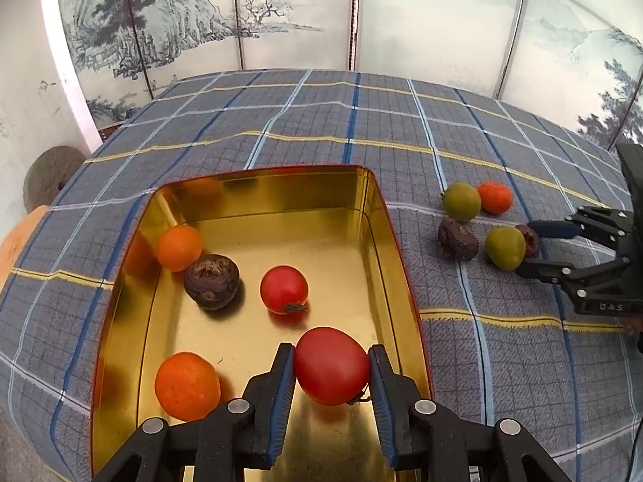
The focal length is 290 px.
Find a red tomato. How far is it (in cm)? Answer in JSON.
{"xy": [332, 366], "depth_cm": 10.4}
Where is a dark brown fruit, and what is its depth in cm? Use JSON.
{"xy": [213, 277], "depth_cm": 17.7}
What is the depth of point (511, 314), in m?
0.192
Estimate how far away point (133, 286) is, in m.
0.164
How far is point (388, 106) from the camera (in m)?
0.384
